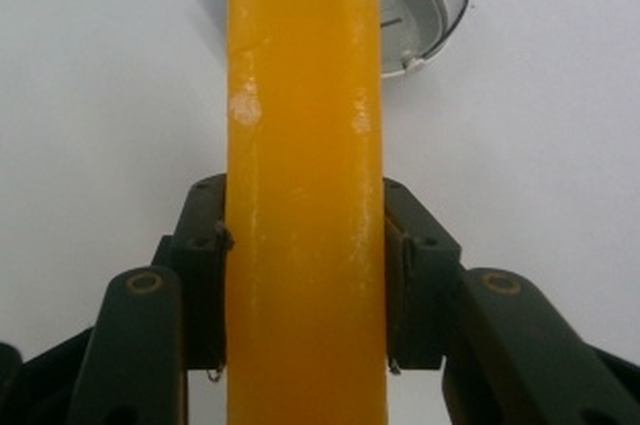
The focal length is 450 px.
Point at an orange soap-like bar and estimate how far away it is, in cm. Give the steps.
Pixel: (303, 209)
Edges: (227, 194), (381, 194)
Apparent size = 381 - 227 = 154 px
Physical size ≈ 2.9 cm
Depth = focal length · physical size / apparent size = 450 · 2.9 / 154 = 8.5 cm
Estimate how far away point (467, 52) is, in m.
0.24
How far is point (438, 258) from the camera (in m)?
0.07
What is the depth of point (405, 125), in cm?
23.4
